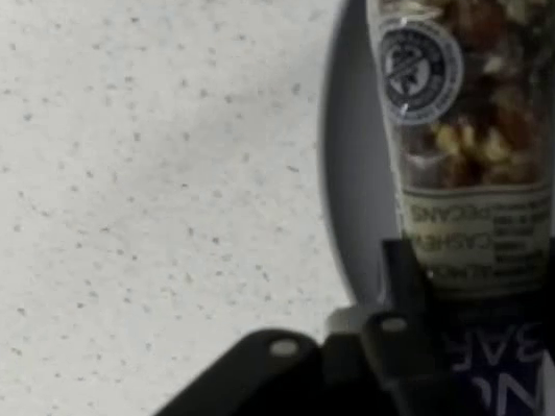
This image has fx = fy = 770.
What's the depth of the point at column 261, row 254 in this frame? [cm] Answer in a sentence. The estimated depth of the point at column 261, row 254 from the camera is 25 centimetres.
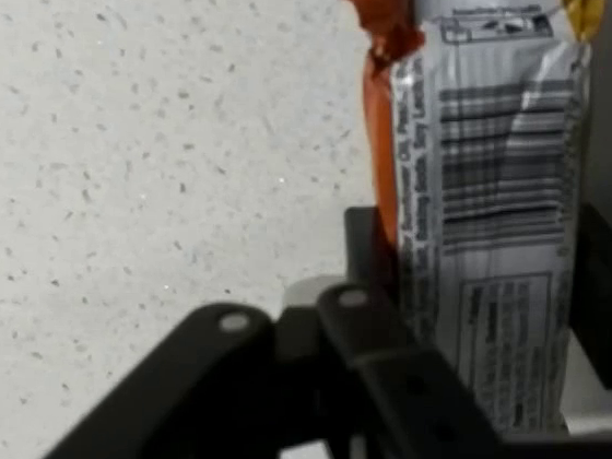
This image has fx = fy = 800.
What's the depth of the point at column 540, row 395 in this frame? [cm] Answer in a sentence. The estimated depth of the point at column 540, row 395 from the camera is 17 centimetres.
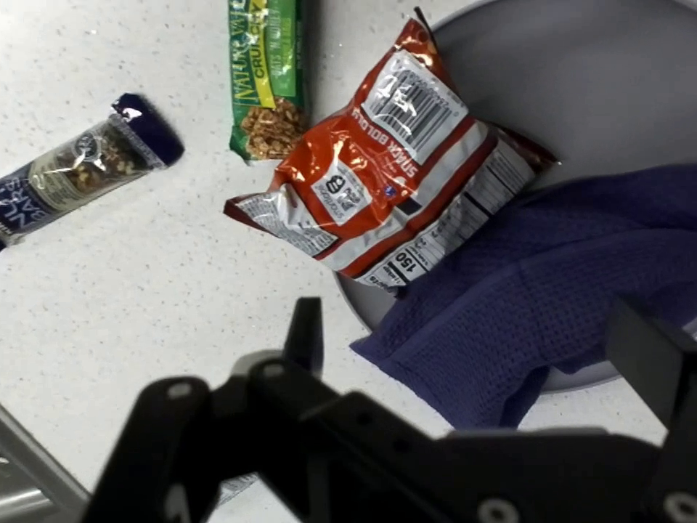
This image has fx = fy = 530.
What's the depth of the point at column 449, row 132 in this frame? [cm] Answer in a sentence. The estimated depth of the point at column 449, row 132 from the camera is 24 centimetres.
